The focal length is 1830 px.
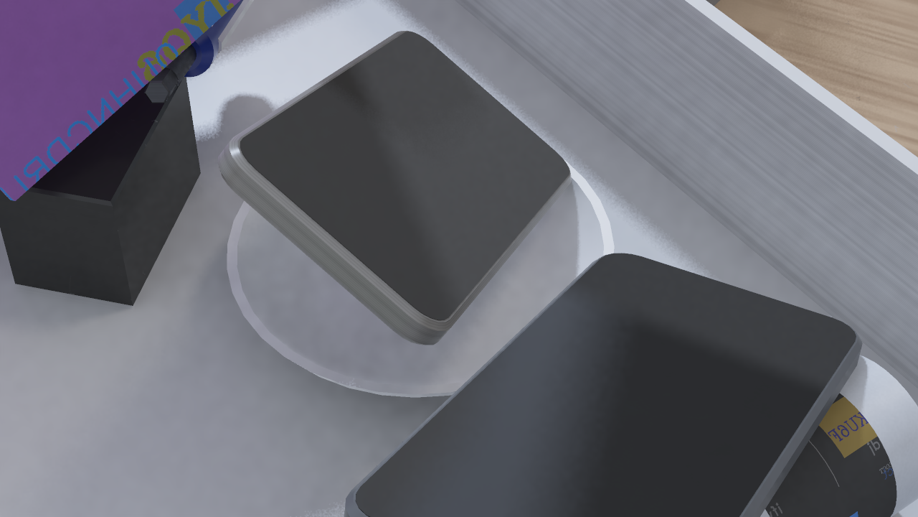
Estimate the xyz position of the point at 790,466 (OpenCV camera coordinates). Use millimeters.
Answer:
(77, 48, 424)

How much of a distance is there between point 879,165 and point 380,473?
0.18m

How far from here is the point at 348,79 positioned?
0.50 meters

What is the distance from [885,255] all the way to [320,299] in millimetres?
166

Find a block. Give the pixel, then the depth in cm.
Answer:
(106, 203), 52.1 cm

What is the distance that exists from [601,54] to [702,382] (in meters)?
0.17

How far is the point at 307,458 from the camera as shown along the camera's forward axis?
511 mm

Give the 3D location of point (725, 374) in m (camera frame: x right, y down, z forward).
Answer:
(0.065, 0.028, 0.448)

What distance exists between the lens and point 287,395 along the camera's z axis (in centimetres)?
52.7

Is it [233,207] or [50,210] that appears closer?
[50,210]

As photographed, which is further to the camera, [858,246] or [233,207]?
[233,207]

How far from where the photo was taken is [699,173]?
0.57 metres

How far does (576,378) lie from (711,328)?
4.9 cm

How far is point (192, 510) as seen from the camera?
1.638 feet

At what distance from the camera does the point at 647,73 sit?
57.1cm

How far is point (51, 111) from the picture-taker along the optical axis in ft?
1.66

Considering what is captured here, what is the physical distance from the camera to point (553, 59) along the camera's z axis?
0.61 m

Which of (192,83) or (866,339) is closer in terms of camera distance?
(866,339)
